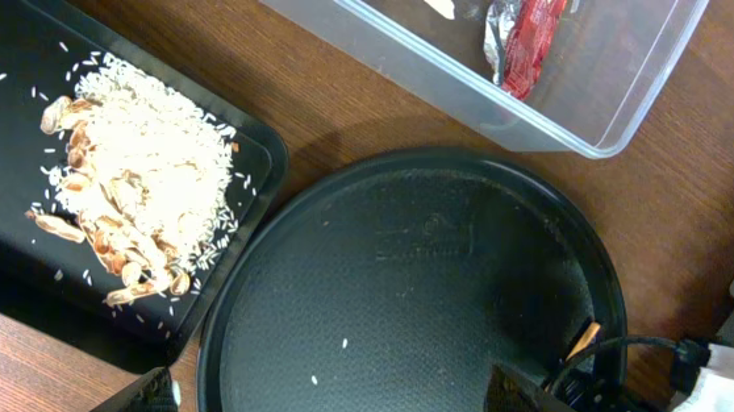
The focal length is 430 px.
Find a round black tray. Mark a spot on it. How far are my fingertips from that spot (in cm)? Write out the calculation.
Where the fingertips would meet: pixel (329, 389), depth ~ 9.5 cm
Round black tray: pixel (430, 261), depth ~ 34.8 cm
Ahead = object depth - fingertip depth = 34.8 - 9.5 = 25.3 cm
Right of the fingertips ~ 8.0 cm
Down from the fingertips ~ -1.5 cm
Distance = sqrt(ahead**2 + right**2 + down**2) = sqrt(25.3**2 + 8.0**2 + (-1.5)**2) = 26.6 cm
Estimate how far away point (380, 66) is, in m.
0.31
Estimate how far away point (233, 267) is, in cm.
31.7
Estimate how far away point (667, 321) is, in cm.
40.1
